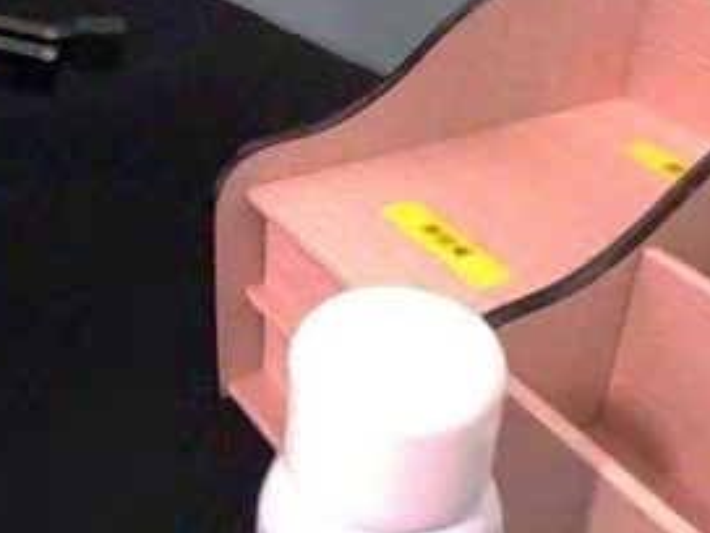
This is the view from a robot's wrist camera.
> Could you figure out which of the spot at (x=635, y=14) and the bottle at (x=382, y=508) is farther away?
the spot at (x=635, y=14)
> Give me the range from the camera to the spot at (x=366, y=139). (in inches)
about 13.7 in
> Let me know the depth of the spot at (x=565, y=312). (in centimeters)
about 26.6 cm
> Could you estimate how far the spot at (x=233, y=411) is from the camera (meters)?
about 0.367 m
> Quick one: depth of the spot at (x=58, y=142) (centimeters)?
about 53.0 cm
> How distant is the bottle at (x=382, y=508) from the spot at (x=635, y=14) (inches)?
about 11.3 in
